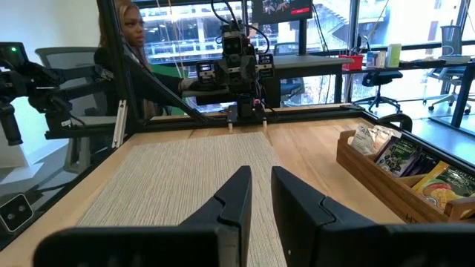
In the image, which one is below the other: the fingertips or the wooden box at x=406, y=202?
In the image, the wooden box at x=406, y=202 is below the fingertips.
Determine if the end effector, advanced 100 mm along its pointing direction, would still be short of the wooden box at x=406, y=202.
yes
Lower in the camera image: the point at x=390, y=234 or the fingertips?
The point at x=390, y=234 is lower in the camera image.
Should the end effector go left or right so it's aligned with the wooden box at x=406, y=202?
Looks like right.
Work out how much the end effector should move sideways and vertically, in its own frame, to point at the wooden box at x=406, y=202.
It's 211 mm right and 143 mm down in the gripper's frame.
